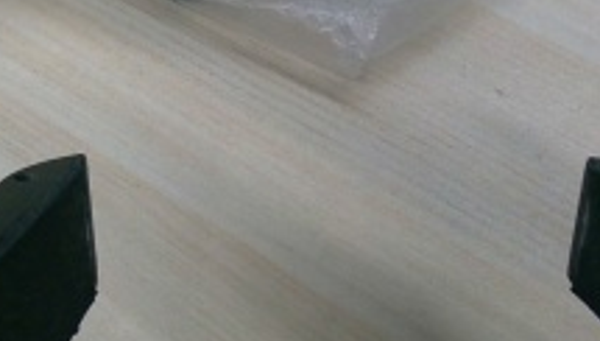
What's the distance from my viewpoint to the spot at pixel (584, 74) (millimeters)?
Its depth is about 147 mm.

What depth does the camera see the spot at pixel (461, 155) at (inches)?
Roughly 5.7 in from the viewpoint.

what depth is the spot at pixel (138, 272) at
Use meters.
It's about 0.143 m away.

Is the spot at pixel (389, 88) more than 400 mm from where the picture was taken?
No

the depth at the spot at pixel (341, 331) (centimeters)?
About 13.8 cm.

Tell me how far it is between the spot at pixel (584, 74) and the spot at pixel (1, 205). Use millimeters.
Estimated: 131 mm.

